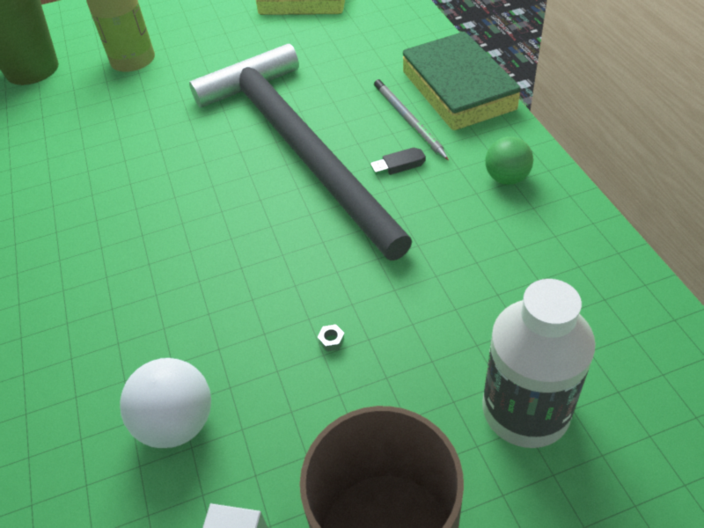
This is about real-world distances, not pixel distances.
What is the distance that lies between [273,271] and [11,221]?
0.811 feet

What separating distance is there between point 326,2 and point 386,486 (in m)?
0.56

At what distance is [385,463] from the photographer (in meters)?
0.42

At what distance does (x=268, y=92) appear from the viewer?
2.194ft

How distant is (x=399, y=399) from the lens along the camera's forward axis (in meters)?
0.47

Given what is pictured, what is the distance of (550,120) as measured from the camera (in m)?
1.25

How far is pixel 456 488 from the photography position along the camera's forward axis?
35.6cm

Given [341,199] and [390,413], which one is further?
[341,199]

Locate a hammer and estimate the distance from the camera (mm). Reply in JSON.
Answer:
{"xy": [304, 142], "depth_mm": 620}

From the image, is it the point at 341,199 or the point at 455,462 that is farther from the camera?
the point at 341,199

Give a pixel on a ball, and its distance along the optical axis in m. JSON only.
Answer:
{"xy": [165, 403], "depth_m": 0.426}

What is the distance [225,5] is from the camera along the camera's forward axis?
82.9 centimetres

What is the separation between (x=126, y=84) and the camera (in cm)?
73.8

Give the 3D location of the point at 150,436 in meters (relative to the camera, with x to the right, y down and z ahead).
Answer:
(-0.123, 0.106, 0.431)

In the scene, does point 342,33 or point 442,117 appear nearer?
point 442,117

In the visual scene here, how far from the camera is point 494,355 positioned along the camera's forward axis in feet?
1.34

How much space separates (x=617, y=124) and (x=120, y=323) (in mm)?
823

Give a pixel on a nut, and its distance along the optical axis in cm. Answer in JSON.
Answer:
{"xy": [328, 333], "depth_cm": 51.0}

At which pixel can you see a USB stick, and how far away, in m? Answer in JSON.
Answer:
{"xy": [399, 161], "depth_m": 0.618}

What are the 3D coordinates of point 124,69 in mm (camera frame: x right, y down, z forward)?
(-243, -208, 752)

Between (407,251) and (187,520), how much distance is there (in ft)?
0.83
